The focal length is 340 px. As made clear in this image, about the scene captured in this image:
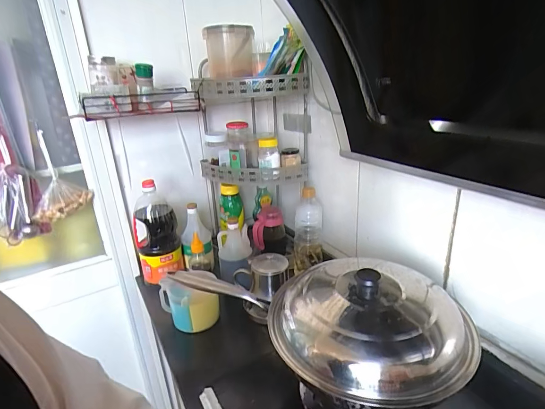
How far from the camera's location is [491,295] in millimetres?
585

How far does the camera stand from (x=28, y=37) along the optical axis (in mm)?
789

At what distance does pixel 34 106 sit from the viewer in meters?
0.84

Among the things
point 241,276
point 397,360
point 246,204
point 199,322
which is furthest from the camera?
point 246,204

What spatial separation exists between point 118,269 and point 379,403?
32.35 inches

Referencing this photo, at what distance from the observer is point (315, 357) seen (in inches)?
19.22

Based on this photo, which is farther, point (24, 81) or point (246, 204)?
point (246, 204)

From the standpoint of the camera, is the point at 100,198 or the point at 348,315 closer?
the point at 348,315

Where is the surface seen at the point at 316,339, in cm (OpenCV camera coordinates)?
(6.6, 20.3, 50.6)

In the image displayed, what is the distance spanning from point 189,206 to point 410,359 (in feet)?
2.15

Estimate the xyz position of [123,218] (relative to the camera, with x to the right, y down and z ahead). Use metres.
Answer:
(-0.430, 0.040, 0.967)

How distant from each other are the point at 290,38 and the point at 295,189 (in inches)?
17.21

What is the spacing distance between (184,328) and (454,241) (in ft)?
1.93

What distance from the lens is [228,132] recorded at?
956mm

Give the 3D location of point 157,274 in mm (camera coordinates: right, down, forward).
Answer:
(-303, 185, 887)

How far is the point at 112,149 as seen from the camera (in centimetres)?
90.7

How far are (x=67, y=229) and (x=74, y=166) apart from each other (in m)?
0.18

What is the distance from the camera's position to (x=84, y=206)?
2.995ft

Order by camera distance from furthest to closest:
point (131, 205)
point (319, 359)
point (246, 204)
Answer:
point (246, 204), point (131, 205), point (319, 359)

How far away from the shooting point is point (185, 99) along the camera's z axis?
0.81 metres

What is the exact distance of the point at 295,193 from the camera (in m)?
1.07

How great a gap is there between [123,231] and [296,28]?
711 mm

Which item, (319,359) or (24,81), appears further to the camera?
(24,81)
